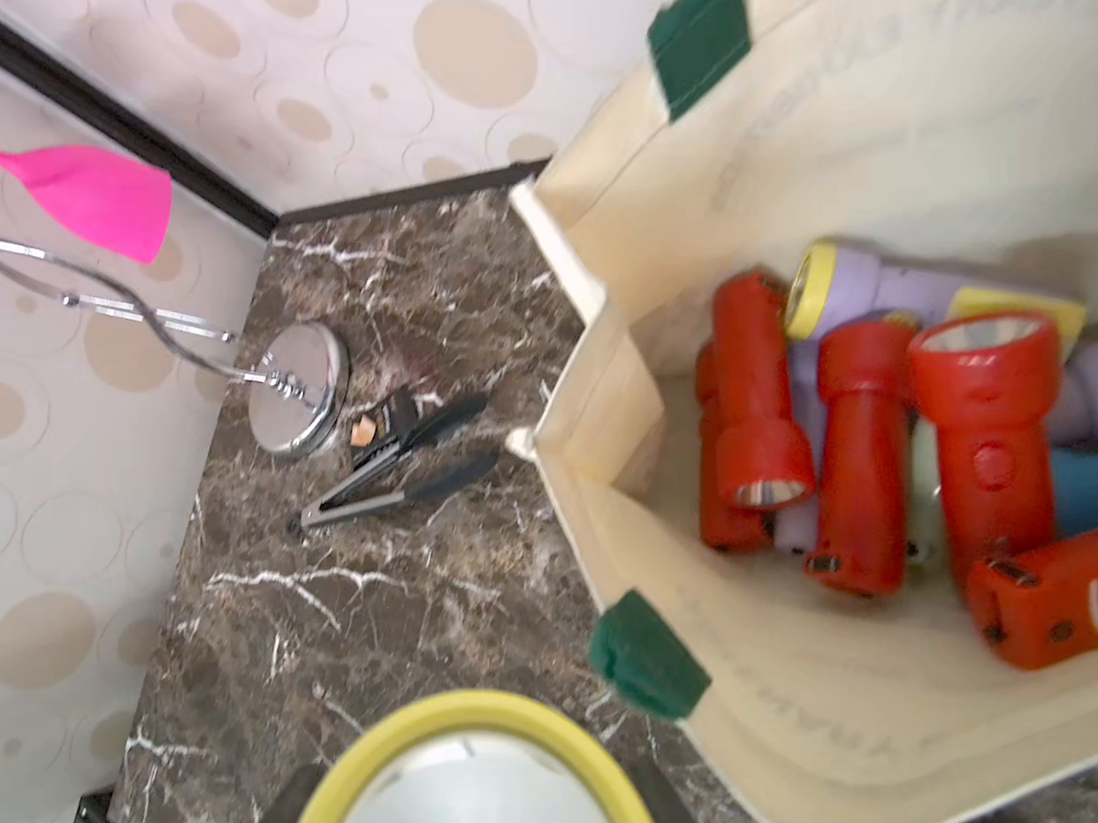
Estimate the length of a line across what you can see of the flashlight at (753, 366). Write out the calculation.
Physical span ≈ 12.5 cm
Opposite edges: (744, 275), (768, 509)
Span in pixels = √((768 - 744)² + (509 - 275)²) = 235 px
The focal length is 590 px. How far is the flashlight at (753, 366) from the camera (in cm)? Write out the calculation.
Distance = focal length × physical span / span in pixels = 590 × 12.5 / 235 = 31.4 cm
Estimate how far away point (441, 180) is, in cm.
64.4
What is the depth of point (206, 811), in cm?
60.0
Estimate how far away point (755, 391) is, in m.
0.310
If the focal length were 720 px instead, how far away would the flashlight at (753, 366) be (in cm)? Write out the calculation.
Distance = focal length × physical span / span in pixels = 720 × 12.5 / 235 = 38.3 cm
